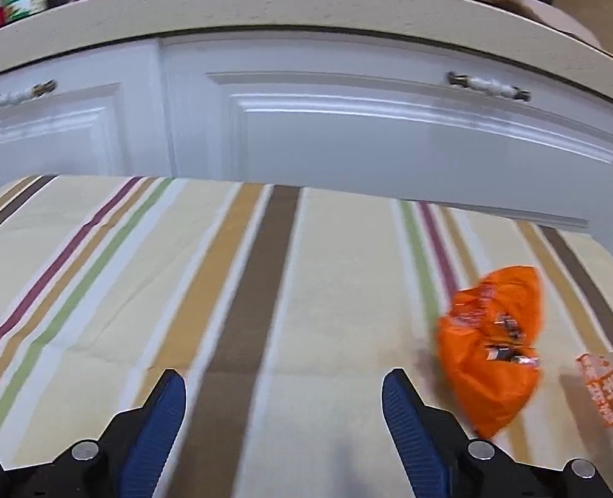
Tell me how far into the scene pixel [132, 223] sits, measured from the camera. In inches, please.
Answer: Roughly 12.2 in
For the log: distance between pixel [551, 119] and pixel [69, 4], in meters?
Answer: Roughly 0.635 m
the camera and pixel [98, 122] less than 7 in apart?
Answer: No
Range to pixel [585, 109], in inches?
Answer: Roughly 16.2 in
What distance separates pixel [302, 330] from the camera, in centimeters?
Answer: Roughly 21.9 cm
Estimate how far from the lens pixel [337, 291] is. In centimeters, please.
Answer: Roughly 24.9 cm
